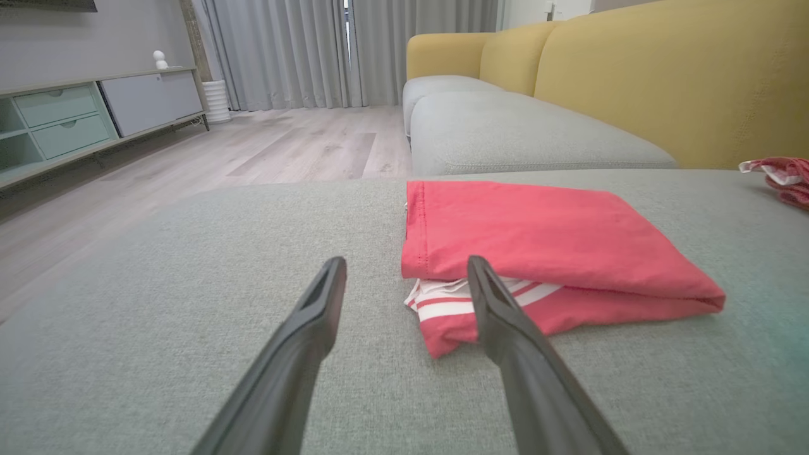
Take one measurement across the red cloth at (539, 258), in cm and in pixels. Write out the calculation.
Actual size ≈ 20.2 cm
Edges: (403, 248), (702, 272)
Apparent size = sqrt((702 - 403)^2 + (272 - 248)^2) = 300 px
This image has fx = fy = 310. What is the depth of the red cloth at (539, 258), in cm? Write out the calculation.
Depth = focal length * actual size / apparent size = 310 * 20.2 / 300 = 20.9 cm
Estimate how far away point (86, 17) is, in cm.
177.8
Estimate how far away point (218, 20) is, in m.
3.004
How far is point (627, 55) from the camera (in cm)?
85.5
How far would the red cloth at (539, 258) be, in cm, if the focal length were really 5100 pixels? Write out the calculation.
Depth = focal length * actual size / apparent size = 5100 * 20.2 / 300 = 343.4 cm
